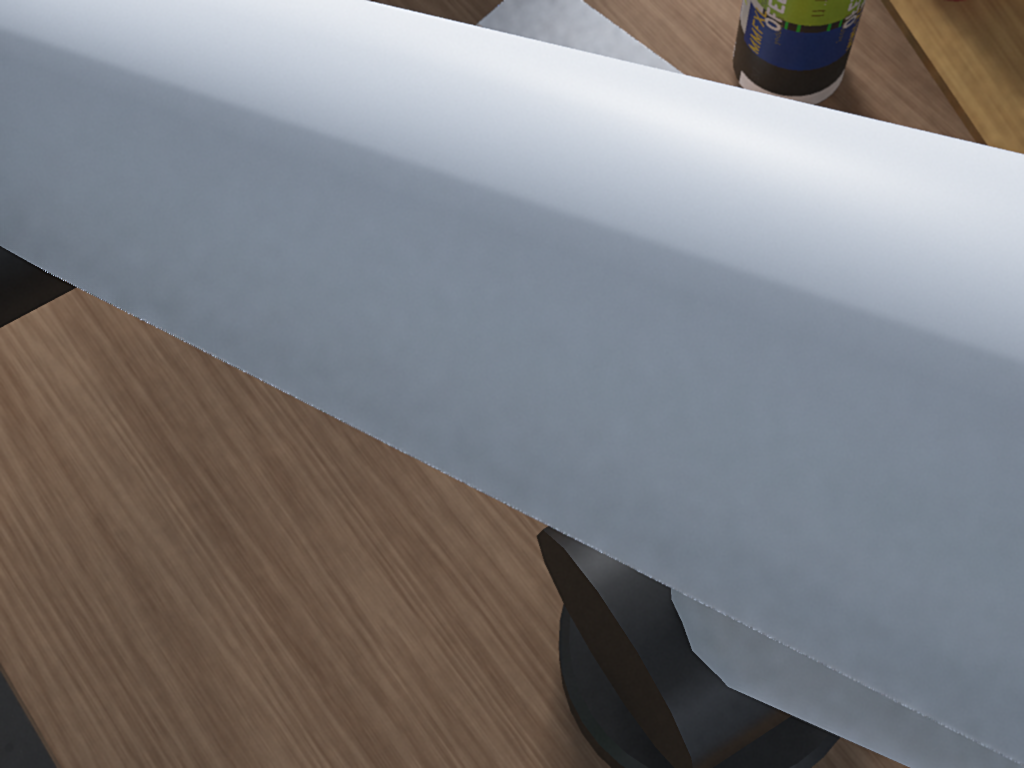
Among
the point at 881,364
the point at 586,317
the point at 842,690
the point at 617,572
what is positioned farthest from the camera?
the point at 617,572

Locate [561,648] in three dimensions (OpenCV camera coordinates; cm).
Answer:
(1.9, 10.0, 50.5)

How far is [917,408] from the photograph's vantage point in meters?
0.133

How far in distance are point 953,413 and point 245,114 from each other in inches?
4.44

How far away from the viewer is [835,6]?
0.564 m

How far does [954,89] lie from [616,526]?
0.526 m

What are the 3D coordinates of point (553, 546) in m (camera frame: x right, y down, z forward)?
(0.013, 0.049, 0.404)

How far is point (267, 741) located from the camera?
20.76 inches

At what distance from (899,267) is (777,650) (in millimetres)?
172

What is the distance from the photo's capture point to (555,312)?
0.523 feet

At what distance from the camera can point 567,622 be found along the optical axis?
0.507m

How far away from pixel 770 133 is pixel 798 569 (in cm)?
5.2

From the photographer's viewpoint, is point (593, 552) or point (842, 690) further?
point (593, 552)

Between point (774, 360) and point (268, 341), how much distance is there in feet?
0.282

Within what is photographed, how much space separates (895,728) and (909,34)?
18.86 inches

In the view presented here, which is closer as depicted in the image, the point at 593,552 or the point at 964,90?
the point at 593,552

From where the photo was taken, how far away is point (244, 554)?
559 mm

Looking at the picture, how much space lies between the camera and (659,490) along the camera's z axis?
15.4cm

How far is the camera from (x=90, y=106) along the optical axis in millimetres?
216

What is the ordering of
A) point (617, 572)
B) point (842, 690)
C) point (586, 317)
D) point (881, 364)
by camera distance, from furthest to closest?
point (617, 572) → point (842, 690) → point (586, 317) → point (881, 364)

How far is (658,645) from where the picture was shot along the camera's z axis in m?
0.368

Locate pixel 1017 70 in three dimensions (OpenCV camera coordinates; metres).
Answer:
(0.239, -0.148, 0.630)

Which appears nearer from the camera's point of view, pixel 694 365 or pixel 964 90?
pixel 694 365
